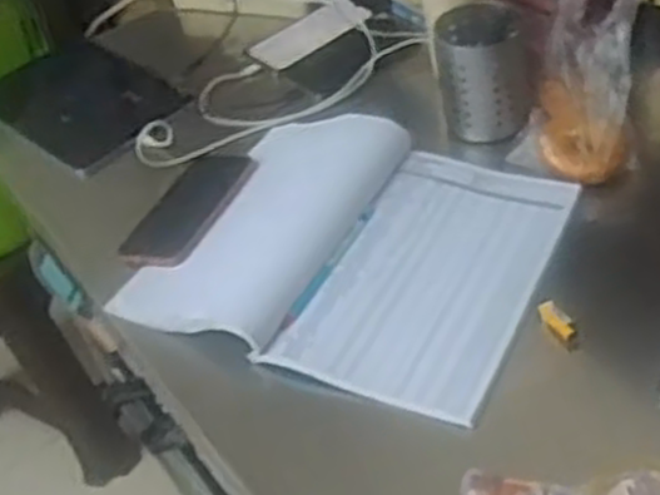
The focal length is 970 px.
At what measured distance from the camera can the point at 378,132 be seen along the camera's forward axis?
1.014 m

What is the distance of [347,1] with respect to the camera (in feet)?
4.070

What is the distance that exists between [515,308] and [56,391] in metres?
1.038

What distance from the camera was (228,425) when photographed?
0.827 m

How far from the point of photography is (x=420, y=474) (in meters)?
0.767

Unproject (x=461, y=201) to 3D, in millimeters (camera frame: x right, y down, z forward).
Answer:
(131, -46, 960)

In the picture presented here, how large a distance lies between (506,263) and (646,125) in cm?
42.4

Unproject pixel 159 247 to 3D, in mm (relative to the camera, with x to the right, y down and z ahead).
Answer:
(-164, -2, 988)

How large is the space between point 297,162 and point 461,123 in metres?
0.179

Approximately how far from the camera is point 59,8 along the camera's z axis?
90.33 inches

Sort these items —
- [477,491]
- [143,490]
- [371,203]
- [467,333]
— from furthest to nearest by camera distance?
[143,490] > [371,203] > [467,333] > [477,491]

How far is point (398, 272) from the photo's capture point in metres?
0.914

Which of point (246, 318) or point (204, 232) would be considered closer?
point (246, 318)

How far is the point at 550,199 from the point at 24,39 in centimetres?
87.3

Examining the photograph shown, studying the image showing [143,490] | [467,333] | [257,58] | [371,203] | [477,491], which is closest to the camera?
[477,491]

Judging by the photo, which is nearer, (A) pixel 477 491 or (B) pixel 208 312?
(A) pixel 477 491

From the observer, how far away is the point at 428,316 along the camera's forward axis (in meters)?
0.882

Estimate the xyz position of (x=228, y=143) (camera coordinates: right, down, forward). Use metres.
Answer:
(-0.112, -0.118, 1.106)

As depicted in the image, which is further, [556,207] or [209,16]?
[209,16]

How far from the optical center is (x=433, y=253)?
92.6cm

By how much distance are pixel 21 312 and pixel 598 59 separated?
1.086m

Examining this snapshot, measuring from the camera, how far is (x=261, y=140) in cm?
109.9

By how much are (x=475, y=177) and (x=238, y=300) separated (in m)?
0.269
